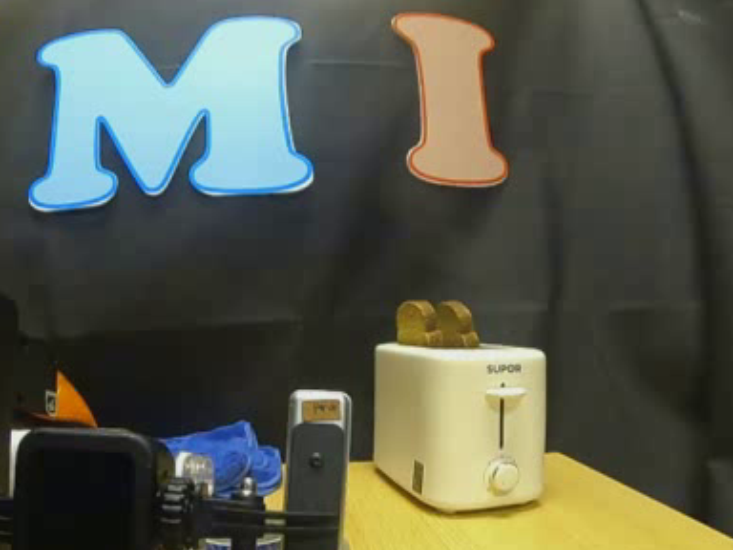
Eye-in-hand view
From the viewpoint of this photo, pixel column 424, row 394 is fifty-five centimetres away.
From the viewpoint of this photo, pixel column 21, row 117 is seventy centimetres away.
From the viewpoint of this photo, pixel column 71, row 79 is seventy-two centimetres away.
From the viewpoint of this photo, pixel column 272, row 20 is eighty centimetres away.
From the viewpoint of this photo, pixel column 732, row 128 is seventy-two centimetres away.
